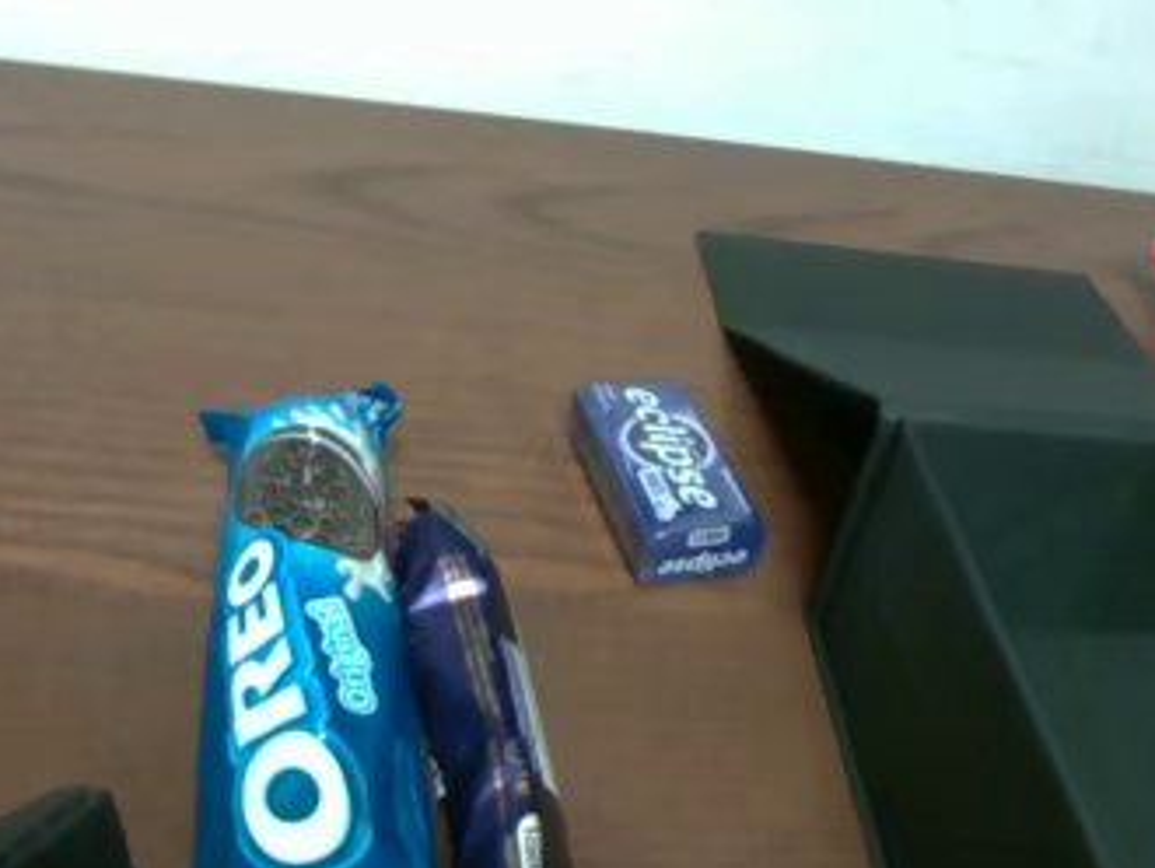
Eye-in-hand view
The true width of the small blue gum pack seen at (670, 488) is 40 millimetres.
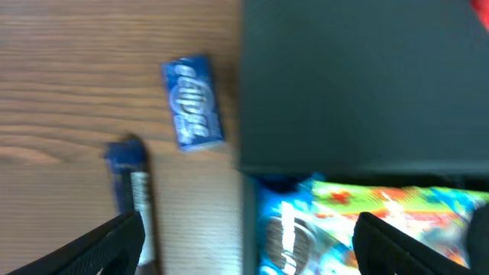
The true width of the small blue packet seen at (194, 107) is 38 millimetres.
